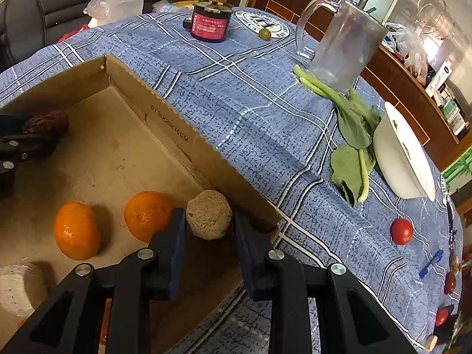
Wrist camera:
[INFO] the rough tan ball grip opening: 0.026 meters
[INFO] the orange depth from viewpoint: 0.108 meters
